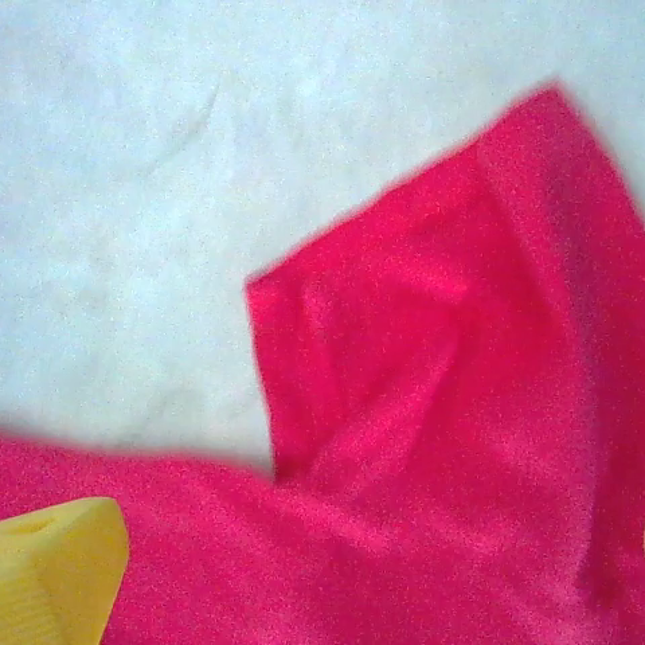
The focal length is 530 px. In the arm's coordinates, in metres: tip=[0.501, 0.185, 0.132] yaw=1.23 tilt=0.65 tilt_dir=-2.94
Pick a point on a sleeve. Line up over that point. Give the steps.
Sleeve: pixel (489, 309)
Where the gripper would land: (492, 440)
Error right in the image ≈ 0.000 m
Error up in the image ≈ 0.049 m
Image right, in the arm's axes = (cos(yaw), sin(yaw)) = (cos(1.23), sin(1.23)) = (0.334, 0.942)
Image up, in the arm's axes = (-sin(yaw), cos(yaw)) = (-0.942, 0.334)
Move = error right · image right + error up · image up = 0.000 · (0.334, 0.942) + 0.049 · (-0.942, 0.334) = (-0.046, 0.016) m
New position = tip + move = (0.501, 0.185) + (-0.046, 0.016) = (0.455, 0.201) m
Length of the move = √((-0.046)² + 0.016²) = 0.049 m
Lined up to begin with (within 0.02 m)? 0.049 ≥ 0.02, so no
